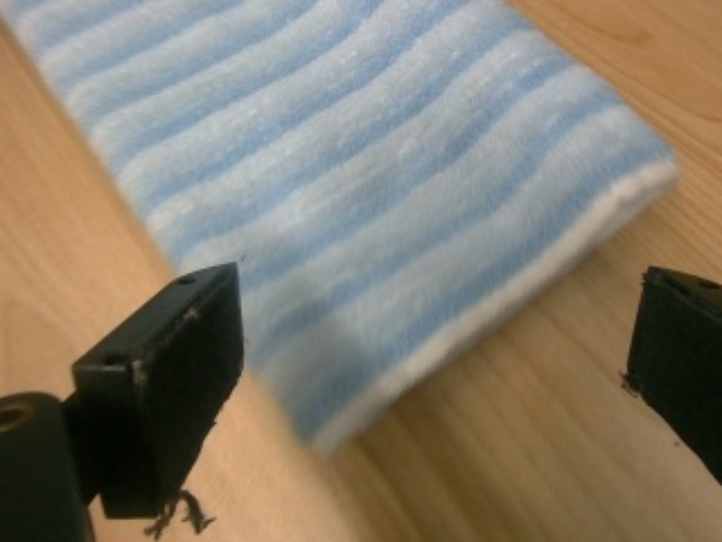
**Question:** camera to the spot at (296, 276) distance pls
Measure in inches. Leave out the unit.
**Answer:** 5.9

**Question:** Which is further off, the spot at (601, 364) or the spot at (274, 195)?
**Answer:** spot at (274, 195)

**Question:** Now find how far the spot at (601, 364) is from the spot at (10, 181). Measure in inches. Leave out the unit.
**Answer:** 8.0

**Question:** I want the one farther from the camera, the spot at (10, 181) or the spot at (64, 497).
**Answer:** spot at (10, 181)

